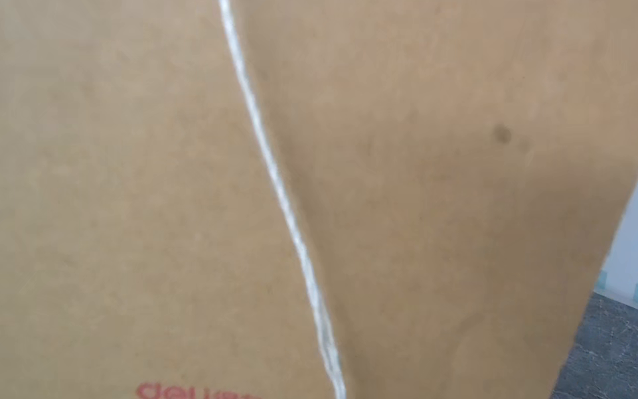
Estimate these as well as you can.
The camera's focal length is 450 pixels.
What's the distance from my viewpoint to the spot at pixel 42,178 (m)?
~0.083 m
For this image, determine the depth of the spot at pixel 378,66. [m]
~0.067 m
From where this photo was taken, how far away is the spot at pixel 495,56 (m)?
~0.064 m
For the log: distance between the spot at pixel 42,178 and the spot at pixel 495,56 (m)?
~0.076 m
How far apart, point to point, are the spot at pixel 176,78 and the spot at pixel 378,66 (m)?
~0.031 m
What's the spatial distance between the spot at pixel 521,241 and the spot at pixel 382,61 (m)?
~0.037 m
